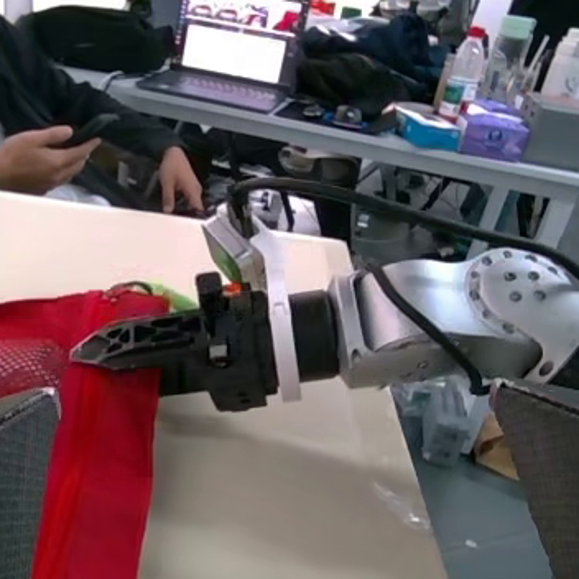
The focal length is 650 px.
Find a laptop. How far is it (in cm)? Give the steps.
Pixel: (239, 50)
Opposite edges: (176, 34), (297, 58)
Size in the image = √((297 − 176)² + (58 − 34)²) = 123 px
Actual size ≈ 29.4 cm
Distance = focal length × actual size ÷ size in the image = 650 × 29.4 ÷ 123 = 155.4 cm
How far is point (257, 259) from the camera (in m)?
0.334
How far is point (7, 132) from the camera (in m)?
1.095
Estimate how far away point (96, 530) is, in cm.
27.5
